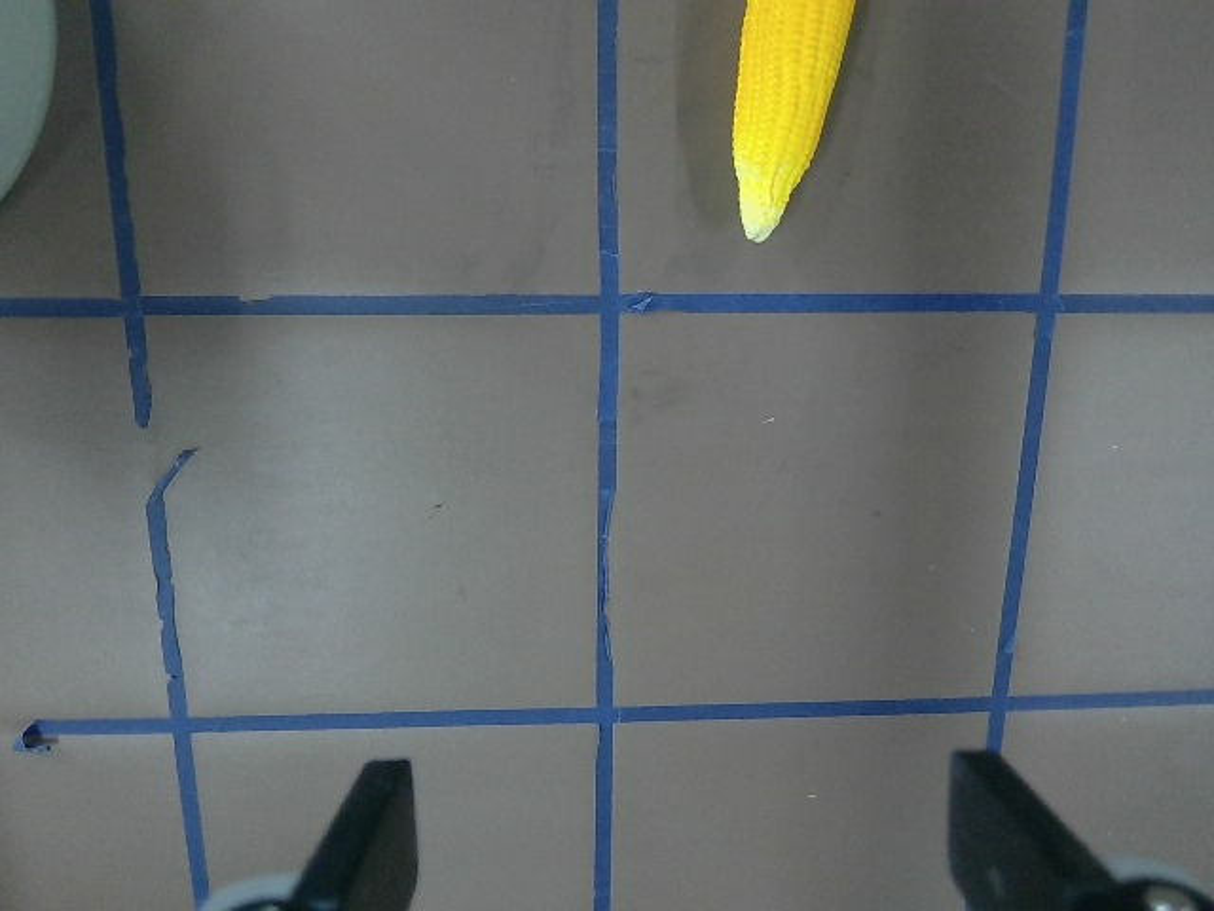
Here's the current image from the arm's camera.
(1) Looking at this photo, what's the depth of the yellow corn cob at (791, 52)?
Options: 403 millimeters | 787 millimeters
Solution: 403 millimeters
